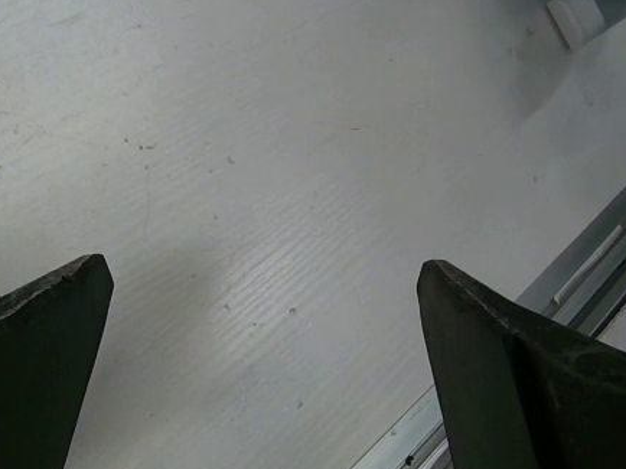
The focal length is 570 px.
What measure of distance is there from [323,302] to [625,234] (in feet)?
0.66

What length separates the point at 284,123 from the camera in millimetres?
238

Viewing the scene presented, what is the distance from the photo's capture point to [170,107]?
0.21m

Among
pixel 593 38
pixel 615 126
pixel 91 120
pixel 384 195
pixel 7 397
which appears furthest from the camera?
pixel 615 126

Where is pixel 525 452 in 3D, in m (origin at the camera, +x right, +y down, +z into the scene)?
(0.032, 0.033, 0.088)

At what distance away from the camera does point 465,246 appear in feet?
0.91

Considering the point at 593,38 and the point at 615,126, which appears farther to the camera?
the point at 615,126

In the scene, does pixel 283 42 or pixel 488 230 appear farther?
pixel 488 230

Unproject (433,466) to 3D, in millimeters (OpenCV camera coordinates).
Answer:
(54, 104, 262)

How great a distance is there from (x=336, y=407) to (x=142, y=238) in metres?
0.11

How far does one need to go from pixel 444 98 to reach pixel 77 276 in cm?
20.7

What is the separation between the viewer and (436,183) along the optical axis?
0.27 metres

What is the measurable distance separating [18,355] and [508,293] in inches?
9.51

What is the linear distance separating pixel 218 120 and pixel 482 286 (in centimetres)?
13.7

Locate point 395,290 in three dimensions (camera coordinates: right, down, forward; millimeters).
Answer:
(37, 25, 257)

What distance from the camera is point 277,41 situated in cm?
23.9

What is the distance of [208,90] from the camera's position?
8.77 inches

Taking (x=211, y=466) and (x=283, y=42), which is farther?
(x=283, y=42)

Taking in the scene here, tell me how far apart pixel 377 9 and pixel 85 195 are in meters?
0.16

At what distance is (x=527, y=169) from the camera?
0.30 meters

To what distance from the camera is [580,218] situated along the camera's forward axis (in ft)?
1.04

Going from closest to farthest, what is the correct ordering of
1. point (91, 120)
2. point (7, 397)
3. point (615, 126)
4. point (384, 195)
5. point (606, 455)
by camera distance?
point (606, 455) < point (7, 397) < point (91, 120) < point (384, 195) < point (615, 126)

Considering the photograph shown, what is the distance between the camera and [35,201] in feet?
0.63
